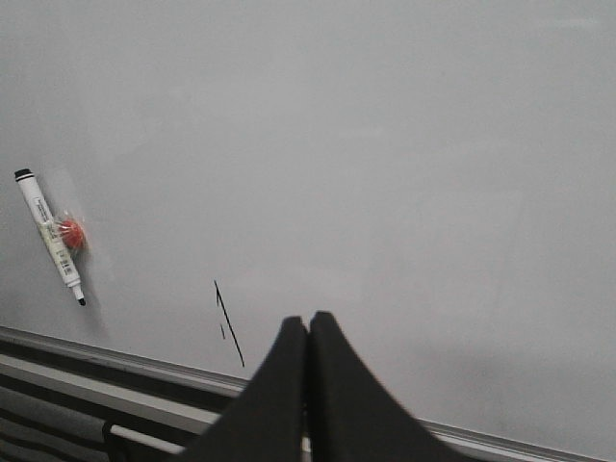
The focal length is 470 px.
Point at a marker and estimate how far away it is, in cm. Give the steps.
Location: (48, 228)
Opposite edges: (21, 169), (83, 304)
Span in the image = sqrt((83 - 21)**2 + (304 - 169)**2) = 149 px
True span ~ 13.6 cm
Distance from the camera = focal length * true span / span in the image = 470 * 13.6 / 149 = 42.9 cm
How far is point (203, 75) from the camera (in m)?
0.336
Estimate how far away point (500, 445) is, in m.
0.323
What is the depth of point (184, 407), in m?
0.471
